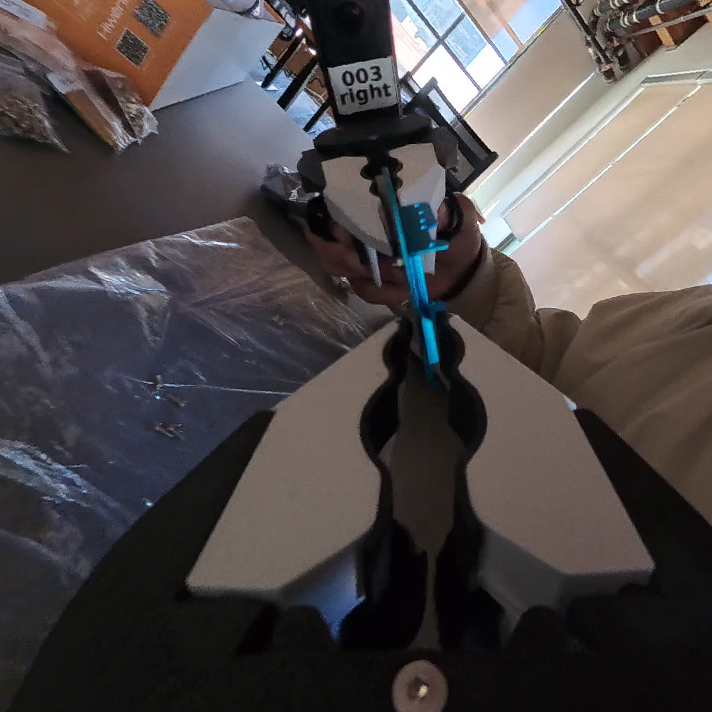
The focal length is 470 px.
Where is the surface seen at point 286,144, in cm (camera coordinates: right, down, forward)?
(-7.3, -24.8, 58.3)

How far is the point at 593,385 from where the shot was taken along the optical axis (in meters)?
0.37

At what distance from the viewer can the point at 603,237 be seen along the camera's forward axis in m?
3.34

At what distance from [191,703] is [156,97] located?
0.40 m

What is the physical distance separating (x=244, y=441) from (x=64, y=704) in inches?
1.68

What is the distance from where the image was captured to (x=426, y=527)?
0.873 ft

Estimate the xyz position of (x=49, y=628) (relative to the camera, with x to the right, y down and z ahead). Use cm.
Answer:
(-7.4, 6.8, 13.0)

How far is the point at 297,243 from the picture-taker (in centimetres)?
41.0

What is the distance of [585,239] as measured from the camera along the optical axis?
3.52 m

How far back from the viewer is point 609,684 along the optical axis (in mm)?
46

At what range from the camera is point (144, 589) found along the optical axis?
2.68 inches

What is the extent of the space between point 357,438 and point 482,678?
4.6 cm

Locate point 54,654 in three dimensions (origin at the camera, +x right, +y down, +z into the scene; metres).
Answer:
(-0.035, 0.036, 0.063)

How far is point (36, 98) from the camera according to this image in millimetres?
269

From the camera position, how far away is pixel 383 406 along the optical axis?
10.0cm
